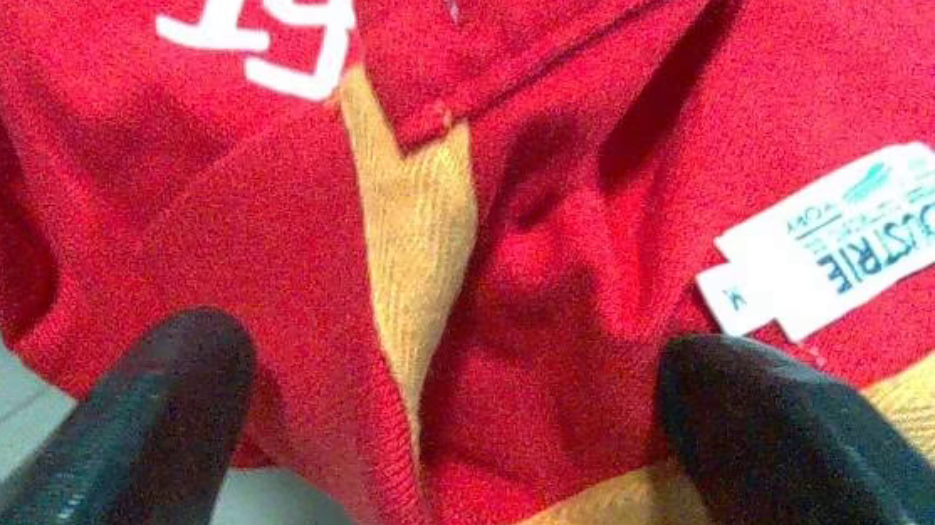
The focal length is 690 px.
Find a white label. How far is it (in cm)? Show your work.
Position in the image: (843, 232)
Endpoints: (799, 190), (863, 304)
Size in pixels = √((863 − 799)² + (304 − 190)²) = 131 px
Real size ≈ 2.0 cm
Distance from the camera = focal length × real size ÷ size in pixels = 690 × 2.0 ÷ 131 = 10.5 cm
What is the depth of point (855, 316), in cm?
9.8
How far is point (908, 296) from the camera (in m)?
0.098
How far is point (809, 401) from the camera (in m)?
0.073
